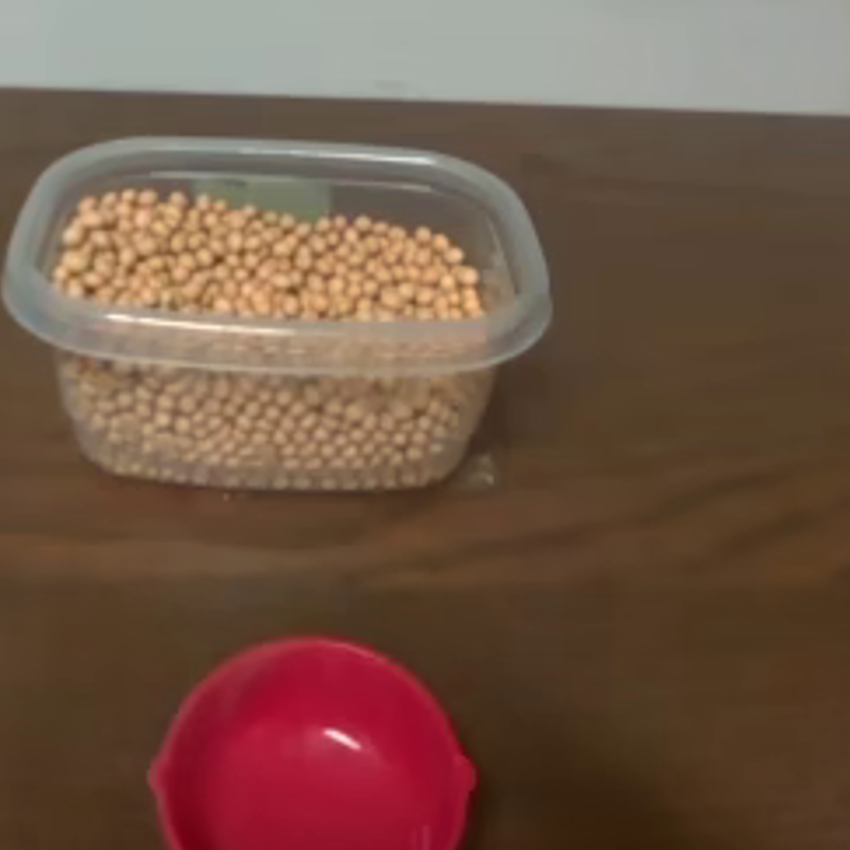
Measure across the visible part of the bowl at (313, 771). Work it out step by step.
Real size ~ 6.7 cm
Opposite edges: (152, 773), (470, 773)
Size in the image = 470 - 152 = 318 px
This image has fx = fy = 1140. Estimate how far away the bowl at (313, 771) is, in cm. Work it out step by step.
Depth = focal length * real size / size in the image = 1140 * 6.7 / 318 = 24.0 cm
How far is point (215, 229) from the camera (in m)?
0.383
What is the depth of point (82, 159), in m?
0.382
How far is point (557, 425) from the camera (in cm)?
39.0
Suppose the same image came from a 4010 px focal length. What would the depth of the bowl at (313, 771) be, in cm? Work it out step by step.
Depth = focal length * real size / size in the image = 4010 * 6.7 / 318 = 84.5 cm
